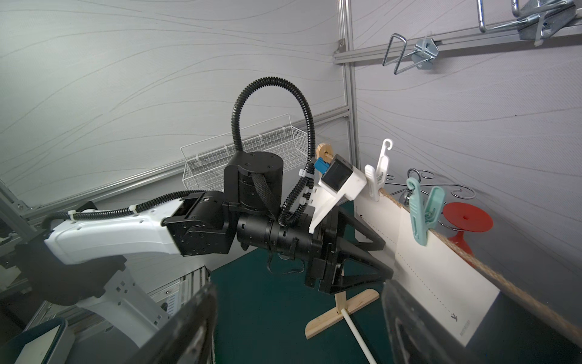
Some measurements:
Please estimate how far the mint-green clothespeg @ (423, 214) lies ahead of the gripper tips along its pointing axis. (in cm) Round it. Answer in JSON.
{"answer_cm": 9}

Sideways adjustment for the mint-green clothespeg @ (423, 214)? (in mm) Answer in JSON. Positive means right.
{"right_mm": 115}

